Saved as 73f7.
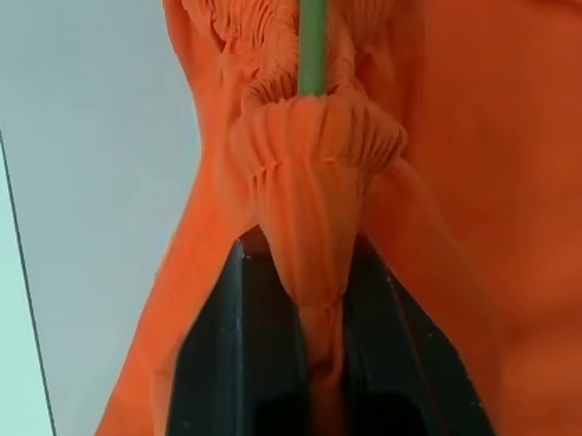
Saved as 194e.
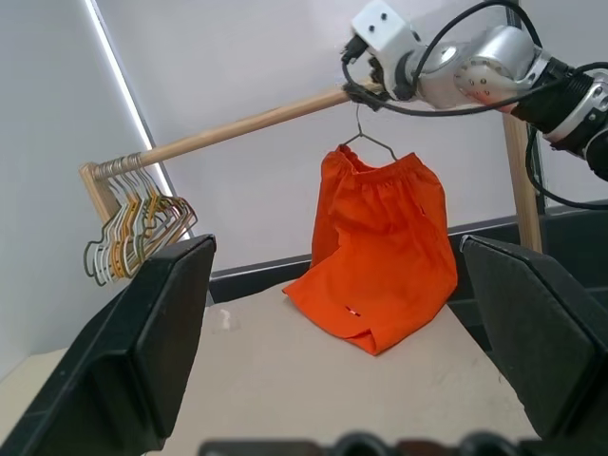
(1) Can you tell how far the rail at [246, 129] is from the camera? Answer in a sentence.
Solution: Looking through the camera, the rail at [246, 129] is about 70.3 cm away.
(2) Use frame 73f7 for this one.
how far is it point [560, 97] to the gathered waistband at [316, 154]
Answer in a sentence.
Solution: Point [560, 97] and the gathered waistband at [316, 154] are 17.8 cm apart.
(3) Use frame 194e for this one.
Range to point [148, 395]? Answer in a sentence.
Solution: The scene depth at point [148, 395] is 6.6 cm.
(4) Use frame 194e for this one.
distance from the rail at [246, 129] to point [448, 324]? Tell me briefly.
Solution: Straight-line distance, the rail at [246, 129] to point [448, 324]: 48.2 cm.
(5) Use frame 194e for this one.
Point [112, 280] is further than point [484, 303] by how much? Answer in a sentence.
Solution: Relative to the camera, point [112, 280] is deeper than point [484, 303] by 51.9 cm.
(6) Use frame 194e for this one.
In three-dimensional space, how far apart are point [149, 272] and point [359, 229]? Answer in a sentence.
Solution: Measured in 3D, the distance from point [149, 272] to point [359, 229] is 65.0 cm.
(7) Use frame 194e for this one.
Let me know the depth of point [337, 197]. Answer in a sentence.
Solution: In camera coordinates, point [337, 197] has a depth of 72.6 cm.
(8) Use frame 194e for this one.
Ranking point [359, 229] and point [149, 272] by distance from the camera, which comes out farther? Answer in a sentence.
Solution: Seen from the camera, of point [359, 229] and point [149, 272] the further one is point [359, 229].
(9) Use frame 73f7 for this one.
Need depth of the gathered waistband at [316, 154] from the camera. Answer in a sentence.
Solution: The camera is separated from the gathered waistband at [316, 154] by 7.2 cm.
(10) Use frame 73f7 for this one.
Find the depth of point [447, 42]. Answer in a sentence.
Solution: Point [447, 42] appears at a camera distance of 20.6 cm.
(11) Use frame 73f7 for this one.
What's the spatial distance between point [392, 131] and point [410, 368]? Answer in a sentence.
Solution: The distance of point [392, 131] from point [410, 368] is about 3.2 cm.
